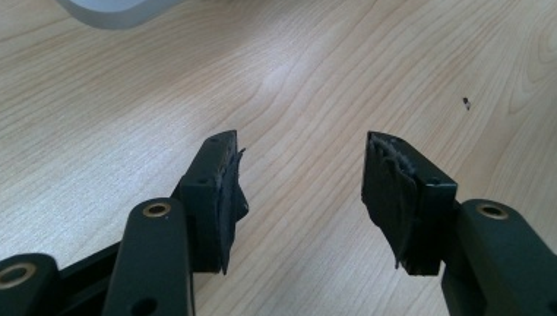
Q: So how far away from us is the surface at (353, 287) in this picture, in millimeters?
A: Approximately 153 mm
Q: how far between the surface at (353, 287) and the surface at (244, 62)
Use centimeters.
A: Approximately 12.7 cm
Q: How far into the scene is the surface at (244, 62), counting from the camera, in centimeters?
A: Approximately 17.1 cm
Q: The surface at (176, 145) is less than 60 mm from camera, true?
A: No
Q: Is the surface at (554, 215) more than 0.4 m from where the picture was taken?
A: No
